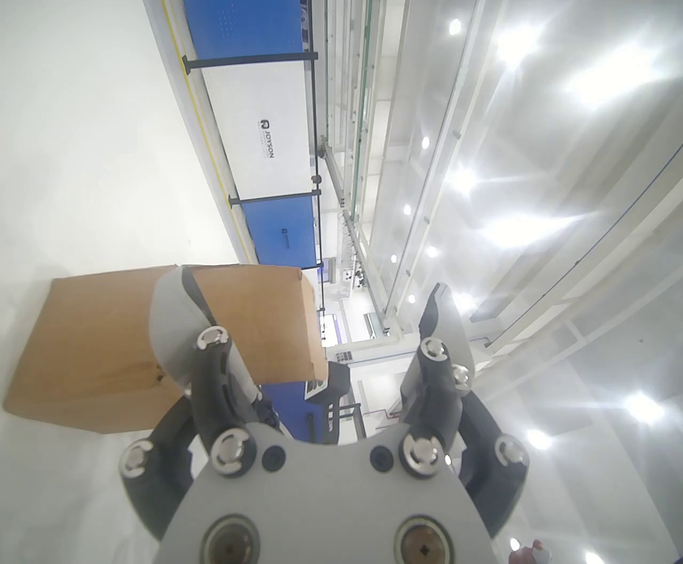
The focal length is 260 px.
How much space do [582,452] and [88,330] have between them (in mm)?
6203

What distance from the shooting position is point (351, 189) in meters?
6.76

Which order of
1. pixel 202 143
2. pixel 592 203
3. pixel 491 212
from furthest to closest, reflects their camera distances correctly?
1. pixel 491 212
2. pixel 592 203
3. pixel 202 143

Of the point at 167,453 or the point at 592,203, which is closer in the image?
the point at 167,453

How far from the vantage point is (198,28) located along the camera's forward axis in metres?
2.05

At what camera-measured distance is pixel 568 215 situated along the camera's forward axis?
352.5 centimetres

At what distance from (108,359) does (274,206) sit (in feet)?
11.33

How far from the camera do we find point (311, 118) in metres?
2.59

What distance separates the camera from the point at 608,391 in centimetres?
352.1

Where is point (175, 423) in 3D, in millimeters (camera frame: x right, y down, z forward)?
(-48, 44, 76)

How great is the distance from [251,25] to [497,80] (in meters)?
3.29

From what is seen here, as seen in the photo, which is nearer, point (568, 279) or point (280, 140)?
point (280, 140)

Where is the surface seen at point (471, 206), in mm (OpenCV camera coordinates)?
(2516, -1347, 4521)

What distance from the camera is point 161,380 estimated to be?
12.4 cm

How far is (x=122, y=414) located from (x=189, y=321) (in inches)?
4.28

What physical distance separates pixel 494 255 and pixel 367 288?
3.71 meters

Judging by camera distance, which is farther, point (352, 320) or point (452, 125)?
point (352, 320)

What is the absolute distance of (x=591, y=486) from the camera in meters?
3.53

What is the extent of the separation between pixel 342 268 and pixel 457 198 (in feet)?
10.56

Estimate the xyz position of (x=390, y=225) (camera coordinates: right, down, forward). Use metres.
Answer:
(1.496, -1.412, 6.451)

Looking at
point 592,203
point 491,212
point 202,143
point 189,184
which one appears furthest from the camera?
point 491,212

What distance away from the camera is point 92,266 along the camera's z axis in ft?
0.61

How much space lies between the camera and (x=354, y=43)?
462.4cm
